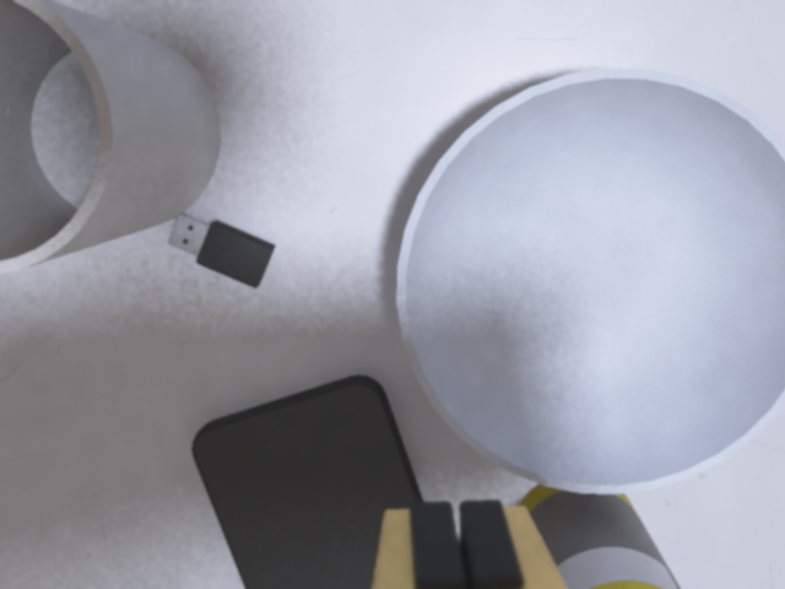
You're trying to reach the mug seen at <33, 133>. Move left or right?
Left, no doubt.
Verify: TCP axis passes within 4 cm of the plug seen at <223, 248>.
nope
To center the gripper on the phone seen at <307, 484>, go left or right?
I'm going with left.
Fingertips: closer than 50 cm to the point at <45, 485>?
yep
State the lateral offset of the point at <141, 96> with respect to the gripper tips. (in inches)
Looks like 2.9 in left.
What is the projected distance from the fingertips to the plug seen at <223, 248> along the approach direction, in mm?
177 mm ahead.
